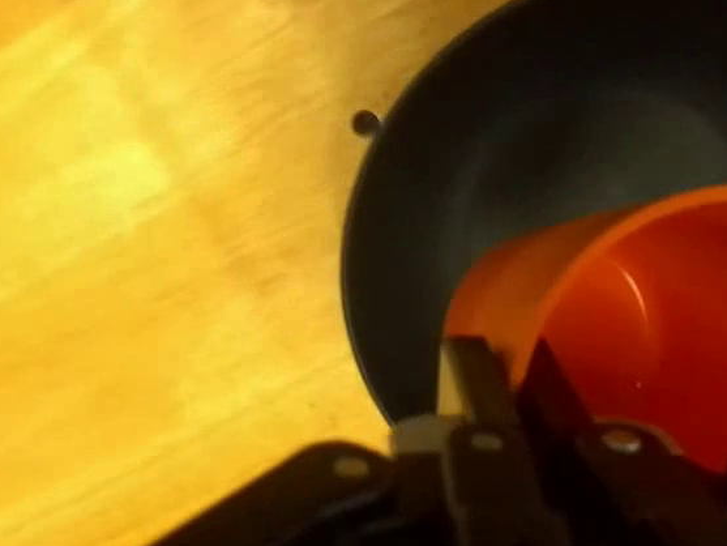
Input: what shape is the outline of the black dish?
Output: Round, with a curved rim.
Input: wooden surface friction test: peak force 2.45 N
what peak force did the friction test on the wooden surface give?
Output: The peak force was 2.45 N.
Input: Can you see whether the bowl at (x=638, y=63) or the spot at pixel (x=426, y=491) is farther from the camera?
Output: The bowl at (x=638, y=63).
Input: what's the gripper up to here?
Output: It seems to be gripping an orange cup by its rim, either placing it in or lifting it out of a dark round dish.
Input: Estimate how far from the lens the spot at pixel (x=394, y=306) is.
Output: ~31 cm.
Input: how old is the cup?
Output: Can't tell from the photo.
